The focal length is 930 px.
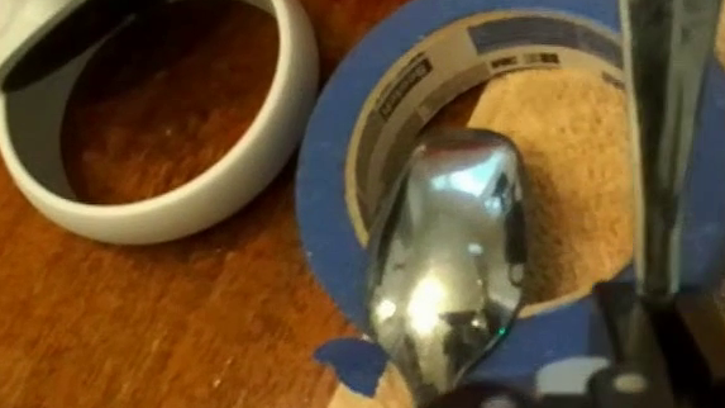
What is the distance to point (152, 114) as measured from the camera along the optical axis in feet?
0.968

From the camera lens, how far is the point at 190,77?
0.296 meters

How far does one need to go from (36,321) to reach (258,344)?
70mm

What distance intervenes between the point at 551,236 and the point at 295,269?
0.233 ft

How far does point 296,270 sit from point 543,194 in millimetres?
70

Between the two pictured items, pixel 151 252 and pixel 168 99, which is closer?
pixel 151 252

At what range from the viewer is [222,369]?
0.252 meters

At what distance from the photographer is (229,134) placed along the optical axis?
0.927 feet

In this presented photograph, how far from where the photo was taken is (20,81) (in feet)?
0.918

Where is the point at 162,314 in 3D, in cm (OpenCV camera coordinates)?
(-5.5, 3.1, 26.4)

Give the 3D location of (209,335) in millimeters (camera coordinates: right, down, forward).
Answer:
(-41, 36, 257)

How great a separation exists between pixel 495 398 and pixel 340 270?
0.353ft

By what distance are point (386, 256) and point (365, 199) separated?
0.068 feet

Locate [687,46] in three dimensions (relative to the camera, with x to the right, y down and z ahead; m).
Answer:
(0.051, -0.025, 0.143)

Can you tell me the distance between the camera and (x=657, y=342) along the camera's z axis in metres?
0.137

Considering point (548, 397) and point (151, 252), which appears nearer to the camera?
point (548, 397)

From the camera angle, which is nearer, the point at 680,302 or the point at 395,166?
the point at 680,302

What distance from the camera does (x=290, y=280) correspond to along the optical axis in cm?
25.6

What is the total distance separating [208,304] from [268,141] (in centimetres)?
4.9

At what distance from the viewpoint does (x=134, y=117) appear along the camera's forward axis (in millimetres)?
297

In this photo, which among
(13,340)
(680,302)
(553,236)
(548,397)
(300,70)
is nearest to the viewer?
(548,397)

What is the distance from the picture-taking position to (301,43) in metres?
0.258

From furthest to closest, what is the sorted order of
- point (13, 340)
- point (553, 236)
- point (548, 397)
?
point (13, 340) > point (553, 236) > point (548, 397)
